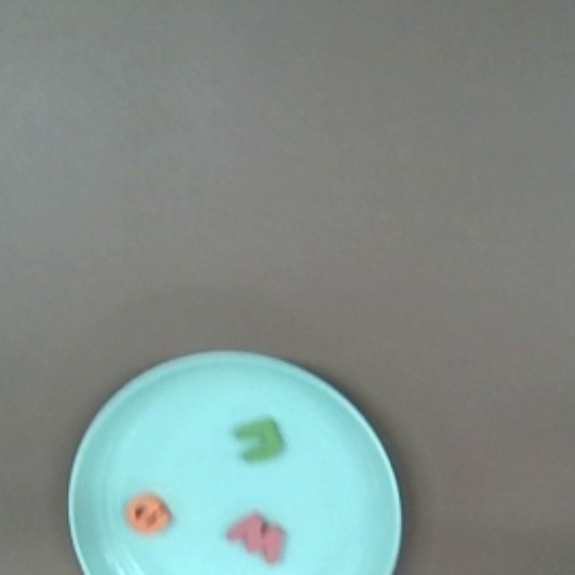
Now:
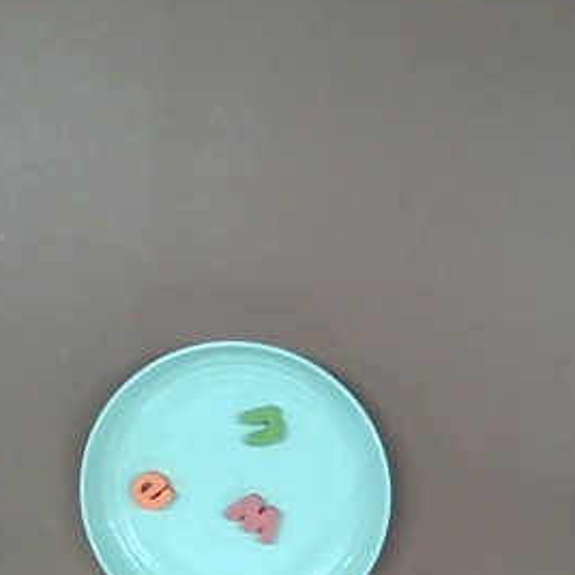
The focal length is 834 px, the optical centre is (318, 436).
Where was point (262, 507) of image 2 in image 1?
[265, 526]
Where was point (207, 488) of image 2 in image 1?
[204, 508]
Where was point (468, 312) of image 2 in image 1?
[477, 303]
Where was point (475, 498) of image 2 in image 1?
[495, 506]
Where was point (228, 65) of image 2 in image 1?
[193, 46]
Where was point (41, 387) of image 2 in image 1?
[23, 411]
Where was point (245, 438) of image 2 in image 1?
[242, 454]
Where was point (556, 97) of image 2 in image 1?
[565, 54]
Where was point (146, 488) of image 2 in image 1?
[141, 511]
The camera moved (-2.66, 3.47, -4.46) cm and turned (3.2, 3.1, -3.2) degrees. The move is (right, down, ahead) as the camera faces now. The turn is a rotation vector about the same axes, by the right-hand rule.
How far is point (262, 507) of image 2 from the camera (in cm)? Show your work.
Match in image 1: (265, 526)
Lens distortion: small
Corrected for the turn = (265, 526) rotated by (-3.2, -3.1, 3.2) degrees = (213, 570)
Shift in y = 570 - 507 = 63 px
Pixels from centre = 570 - 436 = 134 px
Depth = (focal length × move down - pixels from centre × move ahead) / shift = (834 × 3.47 - 134 × (-4.46)) / 63 = (2893.98 - (-597.64)) / 63 = 3491.62 / 63 = 55.4 cm
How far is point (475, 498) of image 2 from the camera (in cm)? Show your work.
Match in image 1: (495, 506)
Lens distortion: small
Corrected for the turn = (495, 506) rotated by (-3.2, -3.1, 3.2) degrees = (444, 561)
Shift in y = 561 - 498 = 63 px
Pixels from centre = 561 - 436 = 125 px
Depth = (focal length × move down - pixels from centre × move ahead) / shift = (834 × 3.47 - 125 × (-4.46)) / 63 = (2893.98 - (-557.5)) / 63 = 3451.48 / 63 = 54.8 cm
